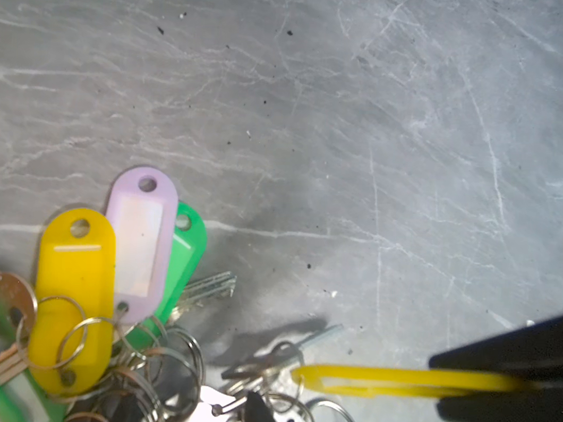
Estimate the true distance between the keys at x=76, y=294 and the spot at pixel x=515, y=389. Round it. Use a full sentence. As the crow flies, the keys at x=76, y=294 to the spot at pixel x=515, y=389 is 10 cm.
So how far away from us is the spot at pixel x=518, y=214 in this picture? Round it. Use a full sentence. Along the camera's viewing axis, the spot at pixel x=518, y=214 is 24 cm out.
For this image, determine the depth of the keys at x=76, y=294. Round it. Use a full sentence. From the lens, the keys at x=76, y=294 are about 9 cm away.
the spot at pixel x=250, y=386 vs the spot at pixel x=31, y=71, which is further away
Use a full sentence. Between the spot at pixel x=250, y=386 and the spot at pixel x=31, y=71, the one lying at greater depth is the spot at pixel x=250, y=386.
